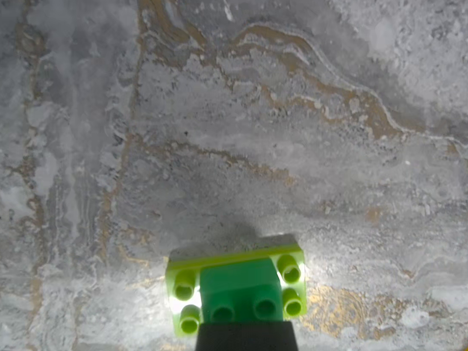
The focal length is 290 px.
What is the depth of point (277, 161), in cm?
12.6
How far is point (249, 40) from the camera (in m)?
0.113
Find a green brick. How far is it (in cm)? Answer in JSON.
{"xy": [234, 281], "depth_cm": 11.4}
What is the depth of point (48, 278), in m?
0.129
